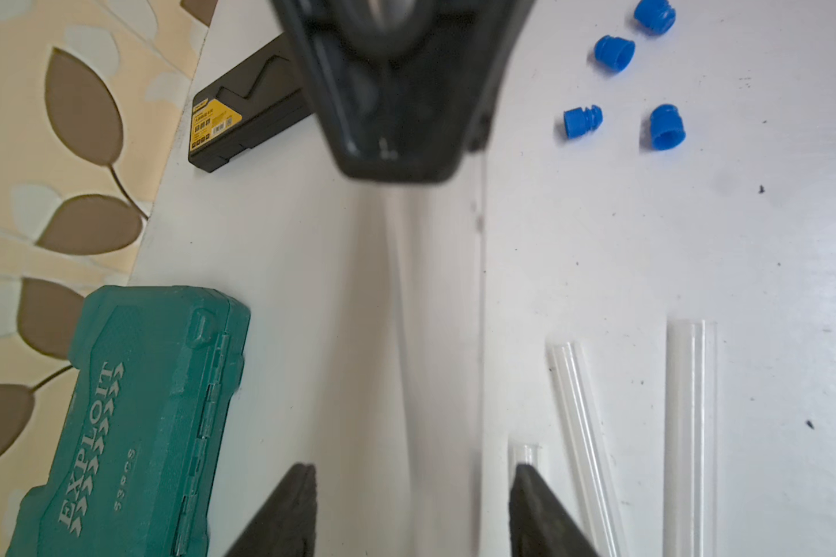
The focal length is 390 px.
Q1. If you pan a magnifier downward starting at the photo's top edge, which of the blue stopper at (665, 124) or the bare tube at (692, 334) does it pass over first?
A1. the blue stopper

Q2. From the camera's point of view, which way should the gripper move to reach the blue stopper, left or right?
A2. right

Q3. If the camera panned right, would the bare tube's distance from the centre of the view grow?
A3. no

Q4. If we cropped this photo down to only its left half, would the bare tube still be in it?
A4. no

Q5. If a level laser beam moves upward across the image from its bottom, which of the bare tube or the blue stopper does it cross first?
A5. the bare tube

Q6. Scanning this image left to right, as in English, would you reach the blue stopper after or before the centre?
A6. after

